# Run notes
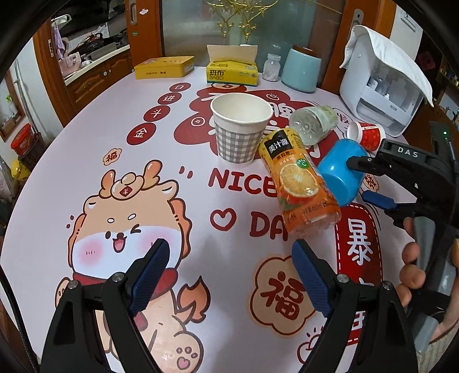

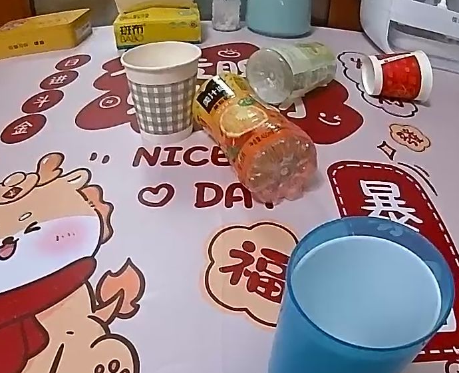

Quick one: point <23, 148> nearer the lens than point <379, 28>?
yes

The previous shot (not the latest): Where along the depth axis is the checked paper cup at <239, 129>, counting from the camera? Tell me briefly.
Close to 179 millimeters.

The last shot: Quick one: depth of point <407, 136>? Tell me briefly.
Somewhere near 435 millimeters.

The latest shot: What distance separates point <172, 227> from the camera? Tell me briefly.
Close to 306 millimeters.

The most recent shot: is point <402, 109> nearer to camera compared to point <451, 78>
yes

